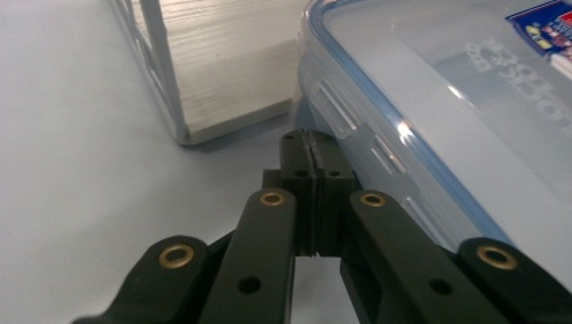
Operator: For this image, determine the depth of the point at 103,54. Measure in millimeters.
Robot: 156 millimeters
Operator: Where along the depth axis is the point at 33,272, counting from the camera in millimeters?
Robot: 103 millimeters
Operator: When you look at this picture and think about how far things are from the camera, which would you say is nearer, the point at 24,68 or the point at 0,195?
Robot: the point at 0,195
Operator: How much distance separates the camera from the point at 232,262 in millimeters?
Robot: 56 millimeters
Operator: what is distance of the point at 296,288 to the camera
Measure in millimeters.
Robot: 116 millimeters
